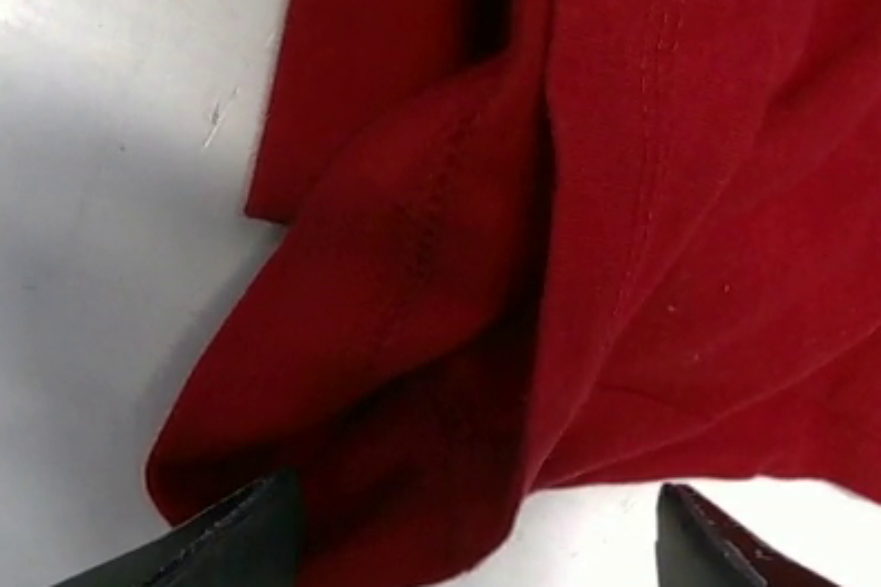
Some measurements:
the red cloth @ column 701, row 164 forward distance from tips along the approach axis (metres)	0.04
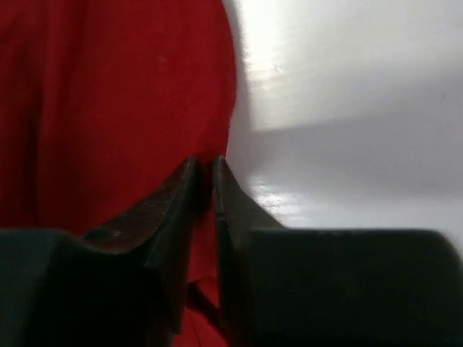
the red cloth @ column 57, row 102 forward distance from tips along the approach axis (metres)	0.04
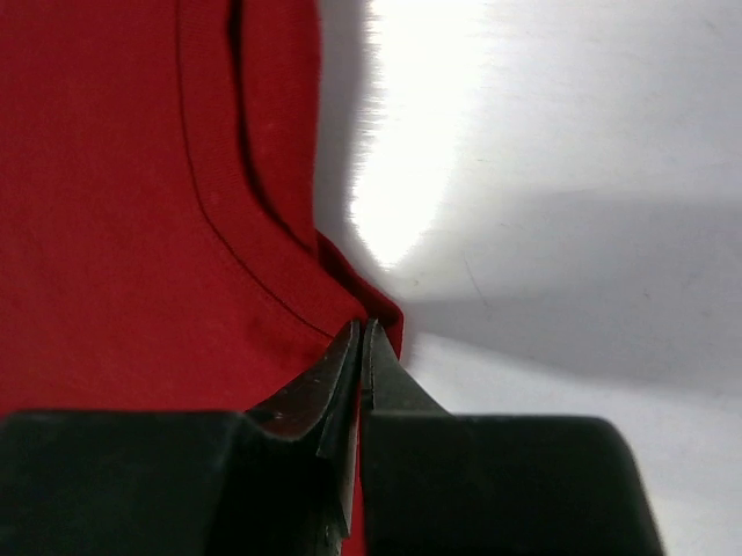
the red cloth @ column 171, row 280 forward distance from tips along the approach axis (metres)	0.03
